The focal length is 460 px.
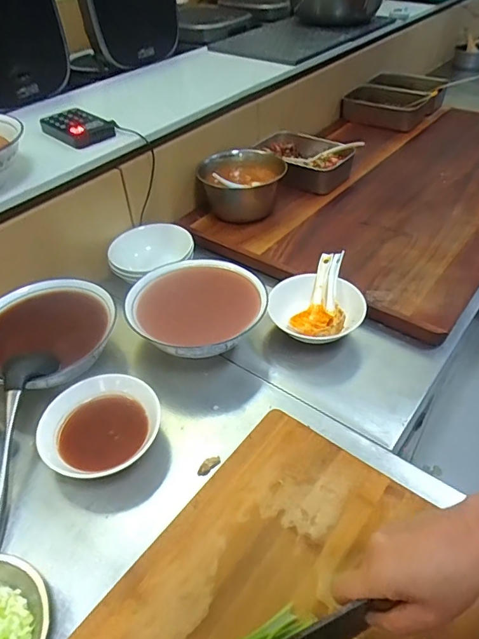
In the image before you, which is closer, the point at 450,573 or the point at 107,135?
the point at 450,573

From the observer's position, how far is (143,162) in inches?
33.73

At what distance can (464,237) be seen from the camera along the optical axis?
2.940 feet

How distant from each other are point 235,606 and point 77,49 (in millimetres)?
1225

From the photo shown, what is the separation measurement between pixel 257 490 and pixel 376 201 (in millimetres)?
695

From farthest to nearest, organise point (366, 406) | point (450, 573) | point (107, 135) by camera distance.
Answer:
point (107, 135)
point (366, 406)
point (450, 573)

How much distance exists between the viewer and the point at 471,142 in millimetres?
1156

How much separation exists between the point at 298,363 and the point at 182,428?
212mm

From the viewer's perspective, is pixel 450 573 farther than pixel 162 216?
No

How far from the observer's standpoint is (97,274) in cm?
89.6

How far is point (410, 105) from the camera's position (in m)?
1.183

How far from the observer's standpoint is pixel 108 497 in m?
0.576

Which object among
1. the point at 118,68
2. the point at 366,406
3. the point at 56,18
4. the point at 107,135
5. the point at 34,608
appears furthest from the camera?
the point at 118,68

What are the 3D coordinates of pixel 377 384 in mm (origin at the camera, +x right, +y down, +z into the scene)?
(213, 101, 714)

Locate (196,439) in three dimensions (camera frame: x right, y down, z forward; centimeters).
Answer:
(-6.0, 16.8, 64.5)

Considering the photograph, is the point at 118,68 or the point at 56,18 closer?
the point at 56,18

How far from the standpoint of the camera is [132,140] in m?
0.818

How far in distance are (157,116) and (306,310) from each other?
0.677m

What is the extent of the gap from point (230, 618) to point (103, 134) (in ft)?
2.563

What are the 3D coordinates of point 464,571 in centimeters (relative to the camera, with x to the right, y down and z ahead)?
(16.4, 18.3, 33.6)

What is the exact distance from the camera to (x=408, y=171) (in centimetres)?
107.4

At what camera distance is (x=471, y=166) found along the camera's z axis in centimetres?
107.6

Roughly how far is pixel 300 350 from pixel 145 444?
0.939ft
